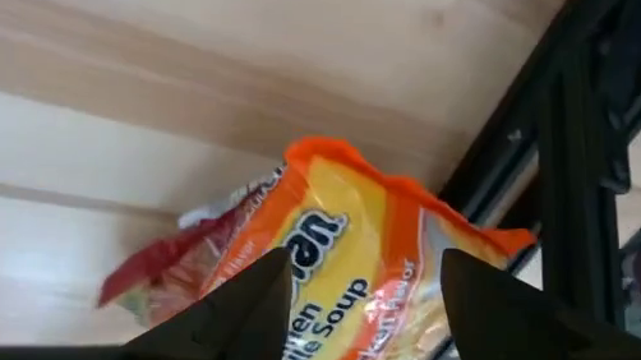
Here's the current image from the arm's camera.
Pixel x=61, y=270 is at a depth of 19 cm.
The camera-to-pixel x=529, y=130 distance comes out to 18 cm.
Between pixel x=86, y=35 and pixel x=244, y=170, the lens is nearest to pixel x=86, y=35.
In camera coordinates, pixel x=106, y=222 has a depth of 18 cm.
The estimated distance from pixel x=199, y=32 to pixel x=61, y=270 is 12 cm.
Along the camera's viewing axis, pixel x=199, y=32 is 15 cm out.
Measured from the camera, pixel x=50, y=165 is 16 cm away.
